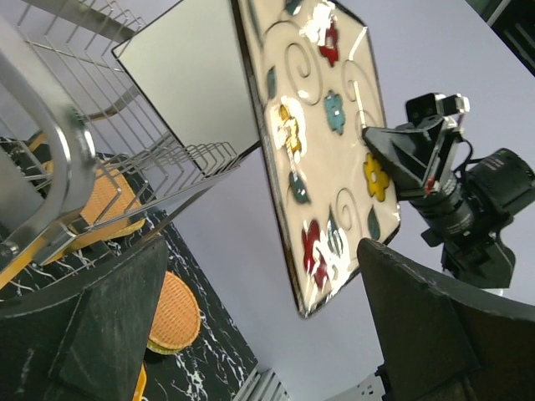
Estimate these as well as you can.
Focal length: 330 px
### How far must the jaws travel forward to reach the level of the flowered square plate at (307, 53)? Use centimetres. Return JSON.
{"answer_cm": 14.3}

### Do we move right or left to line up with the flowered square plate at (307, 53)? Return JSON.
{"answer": "right"}

